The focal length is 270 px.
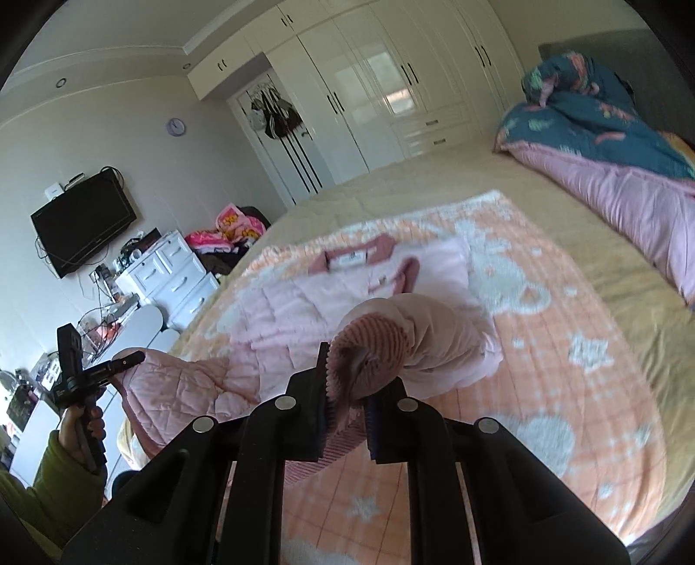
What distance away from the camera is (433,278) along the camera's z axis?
16.88 inches

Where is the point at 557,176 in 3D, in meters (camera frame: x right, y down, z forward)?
(0.625, -0.321, 0.554)

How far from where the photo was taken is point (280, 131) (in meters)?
2.91

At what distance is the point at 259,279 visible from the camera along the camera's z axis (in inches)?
36.54

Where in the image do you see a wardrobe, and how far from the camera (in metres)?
(369, 87), 2.088 metres

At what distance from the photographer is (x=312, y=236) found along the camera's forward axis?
3.564ft

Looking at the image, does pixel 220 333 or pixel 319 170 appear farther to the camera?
pixel 319 170

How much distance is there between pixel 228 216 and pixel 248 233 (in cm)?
30.2

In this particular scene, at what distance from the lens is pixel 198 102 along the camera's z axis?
7.494 feet

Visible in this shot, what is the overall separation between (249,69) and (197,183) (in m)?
1.54

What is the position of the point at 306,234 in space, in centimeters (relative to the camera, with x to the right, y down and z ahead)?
(-17.2, -22.2, 114.6)

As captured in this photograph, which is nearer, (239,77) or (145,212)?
(145,212)

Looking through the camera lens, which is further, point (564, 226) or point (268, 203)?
point (268, 203)

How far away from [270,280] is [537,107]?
1362 mm

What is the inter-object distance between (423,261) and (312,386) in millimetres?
422

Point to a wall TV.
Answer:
(83, 222)

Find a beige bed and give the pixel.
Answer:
(608, 278)

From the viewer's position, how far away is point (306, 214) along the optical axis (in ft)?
4.88

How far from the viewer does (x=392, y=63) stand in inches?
73.92

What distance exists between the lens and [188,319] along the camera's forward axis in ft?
5.16
